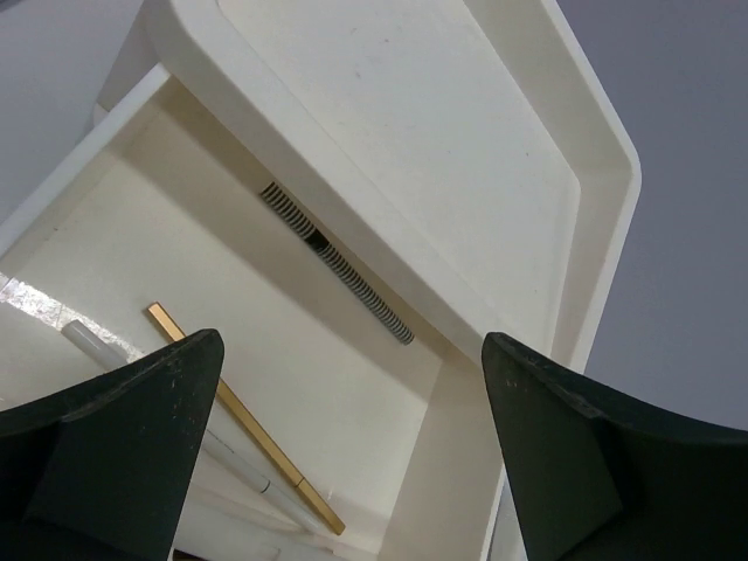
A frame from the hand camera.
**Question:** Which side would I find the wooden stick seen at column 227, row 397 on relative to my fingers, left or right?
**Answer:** Left.

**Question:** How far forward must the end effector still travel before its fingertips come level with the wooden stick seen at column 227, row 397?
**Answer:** 1.4 centimeters.

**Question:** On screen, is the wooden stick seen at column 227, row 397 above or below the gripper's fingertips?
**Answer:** Below.

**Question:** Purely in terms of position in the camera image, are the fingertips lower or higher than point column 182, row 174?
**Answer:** Lower.

